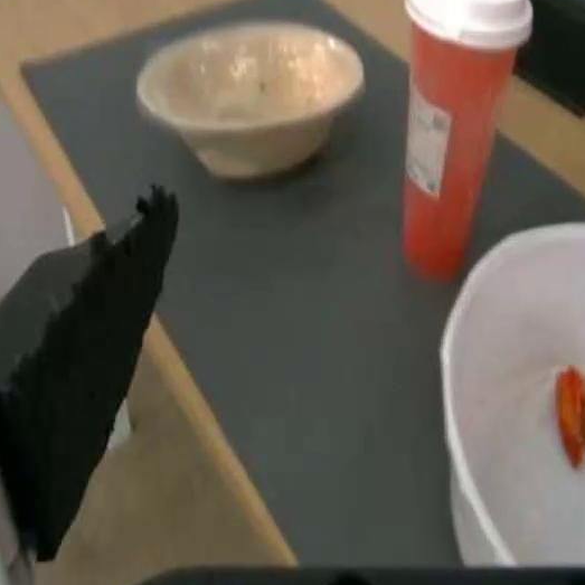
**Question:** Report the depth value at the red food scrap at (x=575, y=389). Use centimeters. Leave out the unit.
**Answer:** 37.7

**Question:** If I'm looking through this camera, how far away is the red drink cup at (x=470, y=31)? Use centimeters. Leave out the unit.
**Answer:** 35.1

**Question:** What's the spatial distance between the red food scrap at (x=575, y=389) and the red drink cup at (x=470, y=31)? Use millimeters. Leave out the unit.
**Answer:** 198

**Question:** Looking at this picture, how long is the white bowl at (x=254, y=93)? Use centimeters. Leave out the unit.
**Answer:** 19.7

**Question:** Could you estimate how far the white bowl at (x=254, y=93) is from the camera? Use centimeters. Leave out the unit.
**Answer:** 57.0

